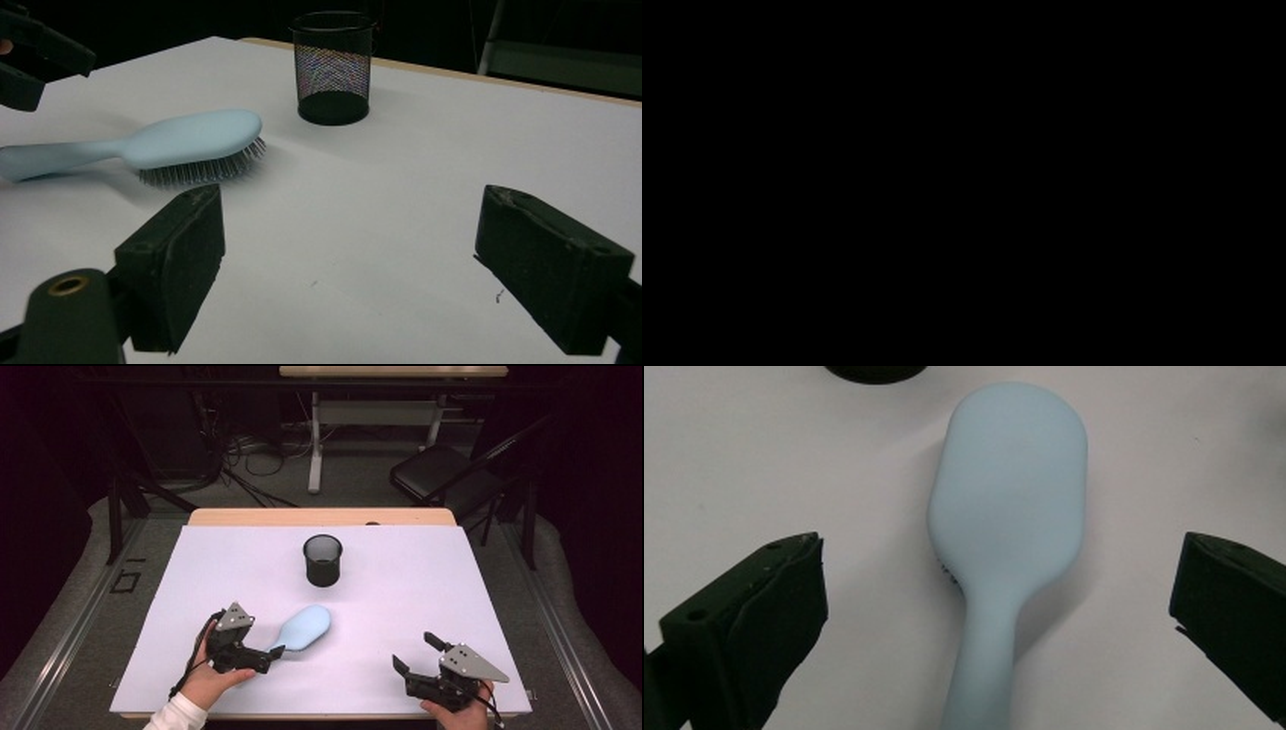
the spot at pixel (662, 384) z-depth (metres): 0.23
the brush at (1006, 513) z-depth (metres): 0.16
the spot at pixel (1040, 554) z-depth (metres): 0.16
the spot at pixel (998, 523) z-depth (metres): 0.16
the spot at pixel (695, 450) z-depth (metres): 0.21
